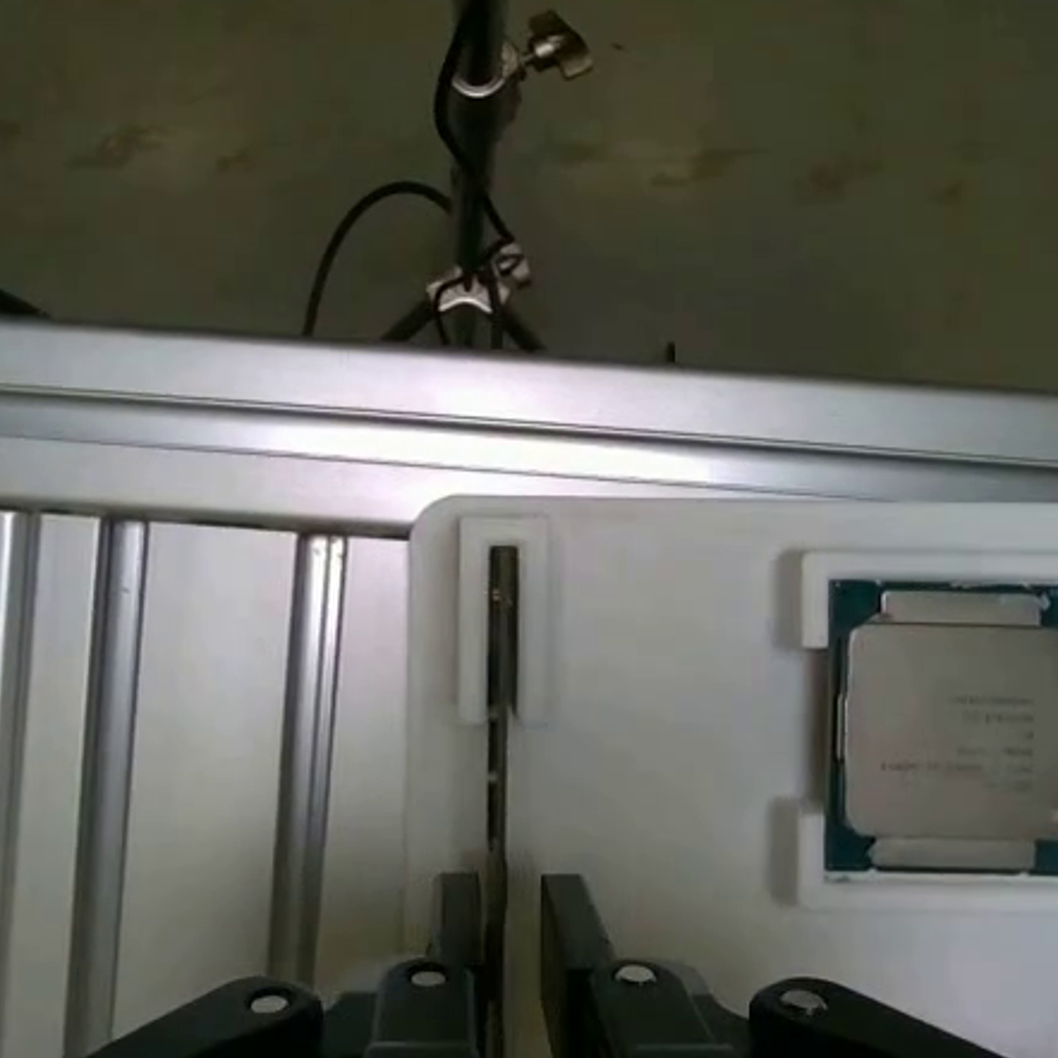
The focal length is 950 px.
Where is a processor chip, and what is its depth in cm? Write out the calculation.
Position in the image: (958, 678)
Edge pixels: (953, 870), (959, 588)
Span in the image = √((959 - 953)² + (870 - 588)²) = 282 px
Real span ≈ 5.1 cm
Distance = focal length · real span / span in the image = 950 · 5.1 / 282 = 17.2 cm
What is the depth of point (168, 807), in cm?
18.8
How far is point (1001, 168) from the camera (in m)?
1.071
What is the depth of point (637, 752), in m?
0.179
